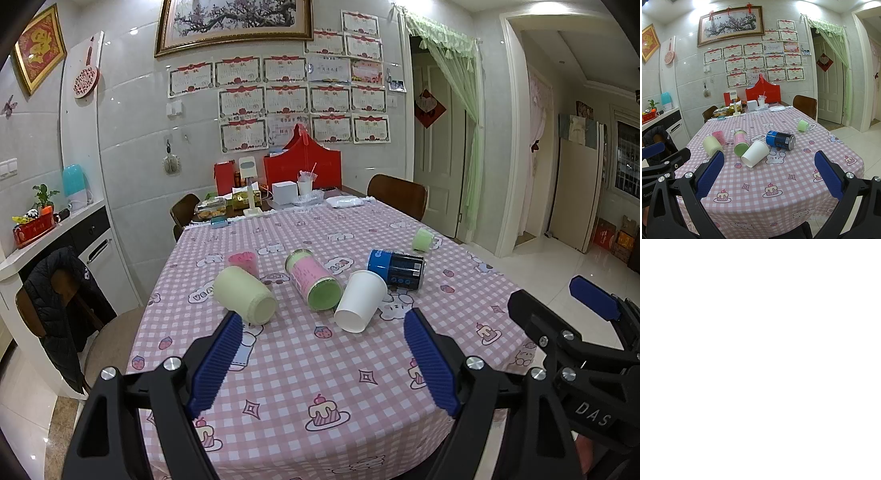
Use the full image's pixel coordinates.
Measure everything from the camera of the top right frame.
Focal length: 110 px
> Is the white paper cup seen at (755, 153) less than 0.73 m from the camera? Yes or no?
yes
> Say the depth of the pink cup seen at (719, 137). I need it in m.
roughly 0.527 m
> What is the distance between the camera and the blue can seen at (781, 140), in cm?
roughly 43.3 cm
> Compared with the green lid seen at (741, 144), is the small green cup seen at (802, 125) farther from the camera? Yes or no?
yes
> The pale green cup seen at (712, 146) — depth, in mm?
roughly 419 mm
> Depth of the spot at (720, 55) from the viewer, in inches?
roughly 50.5 in
